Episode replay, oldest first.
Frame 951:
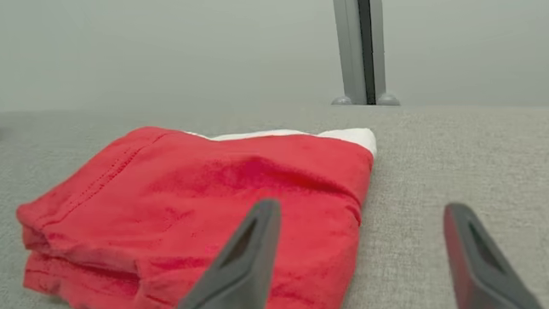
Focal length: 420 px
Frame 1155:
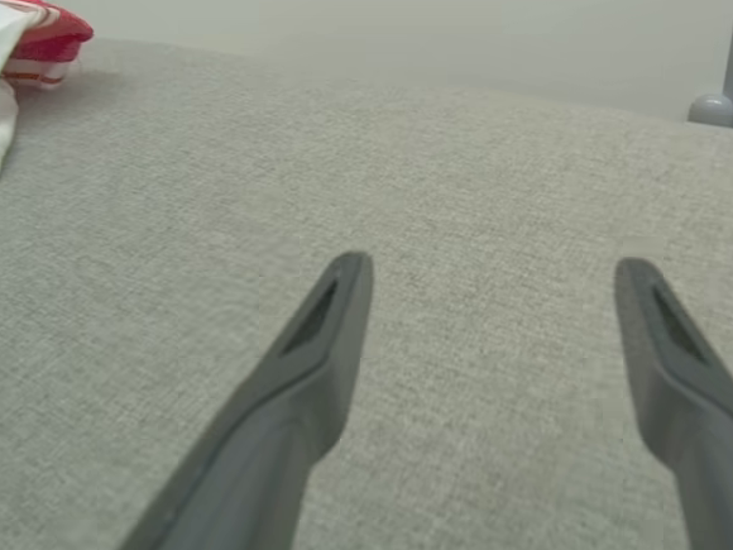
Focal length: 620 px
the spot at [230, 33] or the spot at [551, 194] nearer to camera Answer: spot at [551, 194]
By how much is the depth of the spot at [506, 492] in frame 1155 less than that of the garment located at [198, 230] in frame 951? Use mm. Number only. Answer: 71
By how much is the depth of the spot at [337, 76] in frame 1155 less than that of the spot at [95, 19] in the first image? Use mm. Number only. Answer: 446
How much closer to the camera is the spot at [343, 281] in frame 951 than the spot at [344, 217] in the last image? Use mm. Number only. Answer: 41
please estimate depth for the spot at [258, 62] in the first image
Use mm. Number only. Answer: 728
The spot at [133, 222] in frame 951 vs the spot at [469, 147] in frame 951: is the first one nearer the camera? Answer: Yes
